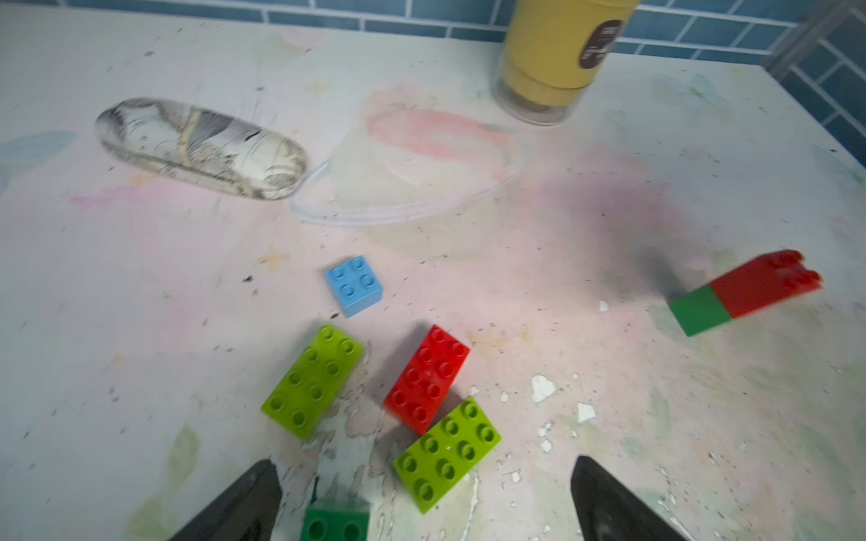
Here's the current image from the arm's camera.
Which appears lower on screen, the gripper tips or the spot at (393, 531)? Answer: The spot at (393, 531) is lower in the 2D image.
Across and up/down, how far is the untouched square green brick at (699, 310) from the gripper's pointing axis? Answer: Move the gripper 22.7 centimetres to the right and 3.9 centimetres down.
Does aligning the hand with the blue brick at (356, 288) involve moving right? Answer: No.
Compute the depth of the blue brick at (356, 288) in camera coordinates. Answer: That's 22.0 centimetres.
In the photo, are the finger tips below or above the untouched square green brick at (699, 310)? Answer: In the photo, the finger tips are below the untouched square green brick at (699, 310).
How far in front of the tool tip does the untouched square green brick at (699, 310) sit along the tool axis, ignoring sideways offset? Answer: Estimated 15.3 centimetres.
